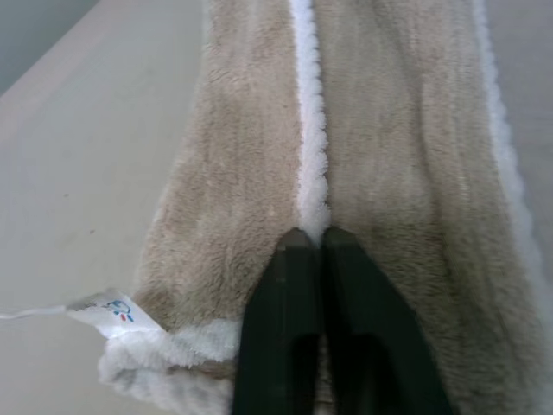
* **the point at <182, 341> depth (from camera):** 9 cm
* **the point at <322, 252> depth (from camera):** 8 cm
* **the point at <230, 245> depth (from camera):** 10 cm
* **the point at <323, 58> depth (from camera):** 12 cm
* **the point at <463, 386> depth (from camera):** 7 cm
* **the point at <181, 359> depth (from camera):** 9 cm
